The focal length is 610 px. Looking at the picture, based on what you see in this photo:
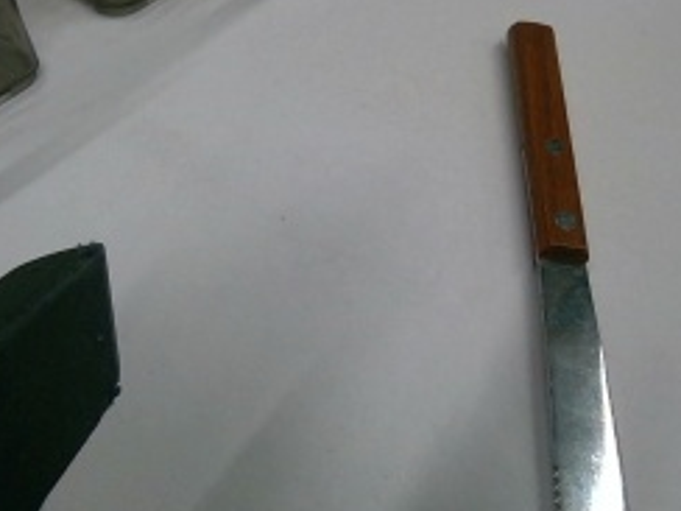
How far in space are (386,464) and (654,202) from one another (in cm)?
11.4

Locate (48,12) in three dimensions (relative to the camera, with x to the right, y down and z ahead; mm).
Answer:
(-101, -85, 208)

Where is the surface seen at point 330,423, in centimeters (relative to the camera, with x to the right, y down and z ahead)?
(-0.2, 3.7, 13.5)

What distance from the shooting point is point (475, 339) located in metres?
0.149

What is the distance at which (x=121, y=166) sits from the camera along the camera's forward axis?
17.2 centimetres

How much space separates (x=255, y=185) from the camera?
0.563 feet

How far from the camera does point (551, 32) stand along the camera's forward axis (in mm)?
205

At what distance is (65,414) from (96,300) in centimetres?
1.5

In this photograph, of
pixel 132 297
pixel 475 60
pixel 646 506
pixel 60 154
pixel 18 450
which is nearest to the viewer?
pixel 18 450

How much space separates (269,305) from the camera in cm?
15.0

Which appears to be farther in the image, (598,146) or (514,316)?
(598,146)

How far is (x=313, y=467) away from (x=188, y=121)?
109 mm

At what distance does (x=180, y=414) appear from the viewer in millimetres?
134

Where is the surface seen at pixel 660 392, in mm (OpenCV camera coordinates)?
(76, 33, 144)

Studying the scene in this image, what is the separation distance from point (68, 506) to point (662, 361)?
13.8cm

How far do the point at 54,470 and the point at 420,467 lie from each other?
79mm

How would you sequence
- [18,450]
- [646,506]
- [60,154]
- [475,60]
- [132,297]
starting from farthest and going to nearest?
[475,60], [60,154], [132,297], [646,506], [18,450]

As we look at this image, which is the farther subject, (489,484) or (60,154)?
(60,154)

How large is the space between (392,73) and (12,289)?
156mm

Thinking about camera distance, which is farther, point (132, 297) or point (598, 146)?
point (598, 146)

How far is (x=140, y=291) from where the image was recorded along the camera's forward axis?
15.0cm

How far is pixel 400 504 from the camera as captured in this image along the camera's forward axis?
0.127 m

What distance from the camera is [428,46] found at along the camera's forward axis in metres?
0.213
